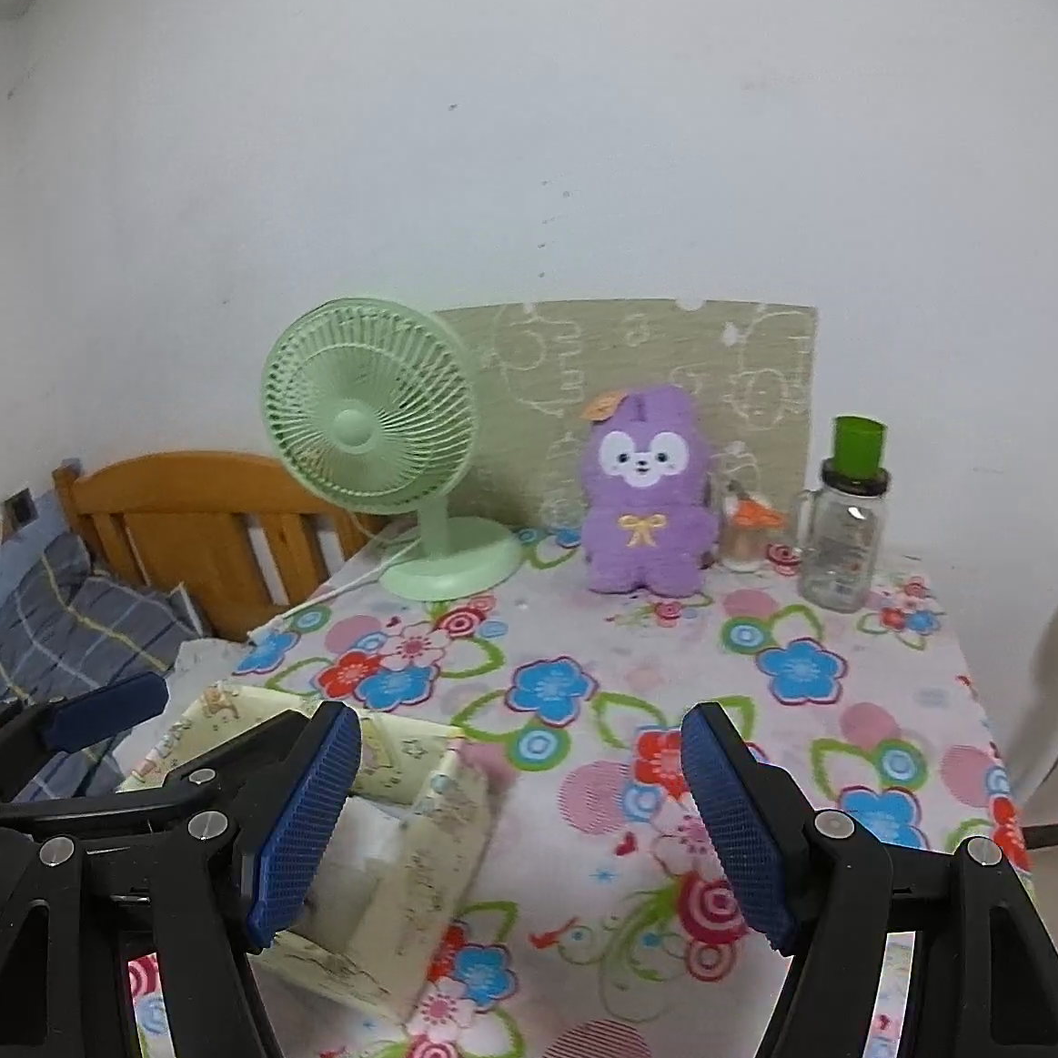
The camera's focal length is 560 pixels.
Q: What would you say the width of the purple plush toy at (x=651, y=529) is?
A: About 0.124m
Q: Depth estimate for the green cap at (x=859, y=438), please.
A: About 0.423m
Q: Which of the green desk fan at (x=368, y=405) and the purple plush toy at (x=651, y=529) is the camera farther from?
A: The purple plush toy
